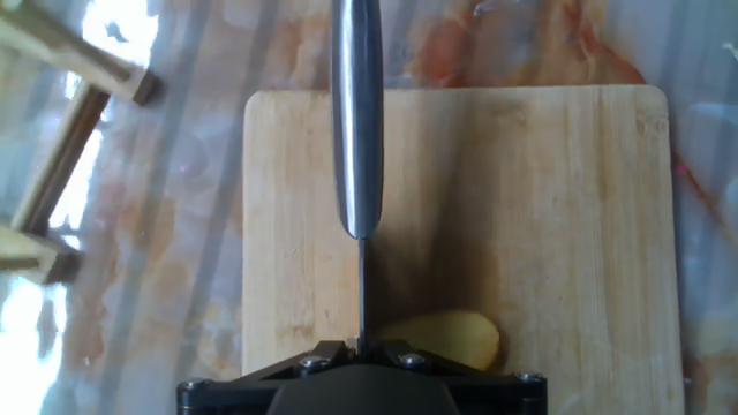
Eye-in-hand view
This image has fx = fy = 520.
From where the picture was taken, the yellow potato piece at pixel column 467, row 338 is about 275 mm away.
